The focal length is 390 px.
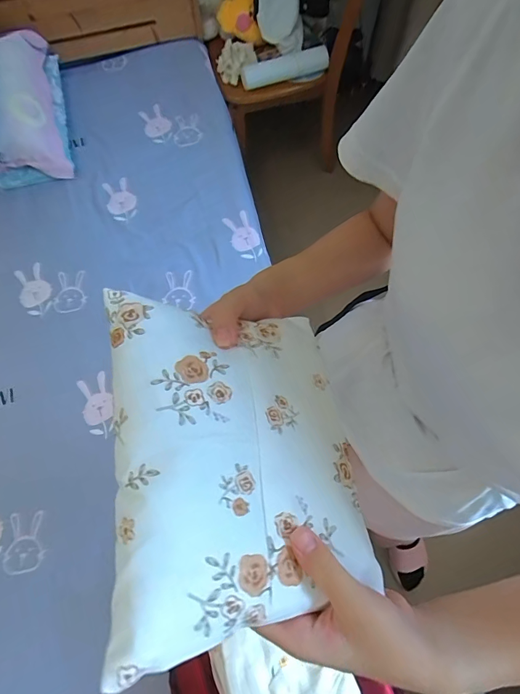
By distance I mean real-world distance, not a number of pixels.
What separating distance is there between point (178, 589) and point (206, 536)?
2.8cm

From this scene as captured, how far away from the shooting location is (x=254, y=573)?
0.217 metres

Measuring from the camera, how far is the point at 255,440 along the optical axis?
249 millimetres

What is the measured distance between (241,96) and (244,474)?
134.2 centimetres

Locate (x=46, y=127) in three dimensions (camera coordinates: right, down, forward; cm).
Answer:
(-61.9, -63.5, 112.0)

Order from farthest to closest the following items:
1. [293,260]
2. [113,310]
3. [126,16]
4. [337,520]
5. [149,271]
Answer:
[126,16]
[149,271]
[293,260]
[113,310]
[337,520]

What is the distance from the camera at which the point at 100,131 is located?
1.280m

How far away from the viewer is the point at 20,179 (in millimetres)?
1107

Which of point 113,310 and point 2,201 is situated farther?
point 2,201

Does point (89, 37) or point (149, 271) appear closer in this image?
point (149, 271)

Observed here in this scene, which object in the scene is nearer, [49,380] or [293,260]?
[293,260]

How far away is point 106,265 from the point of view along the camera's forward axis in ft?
3.450

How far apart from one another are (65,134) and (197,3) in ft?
1.871

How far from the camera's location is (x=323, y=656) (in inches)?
8.70

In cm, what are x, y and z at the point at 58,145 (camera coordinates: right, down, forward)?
(-59.0, -59.0, 112.9)

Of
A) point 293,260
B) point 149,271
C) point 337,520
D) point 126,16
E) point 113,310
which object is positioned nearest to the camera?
point 337,520

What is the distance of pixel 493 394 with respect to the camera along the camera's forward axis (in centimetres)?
29.5

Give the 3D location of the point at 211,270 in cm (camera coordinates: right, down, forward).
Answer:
(-13.5, -21.1, 106.2)

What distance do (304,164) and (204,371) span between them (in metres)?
1.421

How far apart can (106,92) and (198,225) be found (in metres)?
0.599

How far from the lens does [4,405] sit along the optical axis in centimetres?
93.9

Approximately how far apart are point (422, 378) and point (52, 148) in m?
1.220

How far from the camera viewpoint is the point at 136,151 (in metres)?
1.214
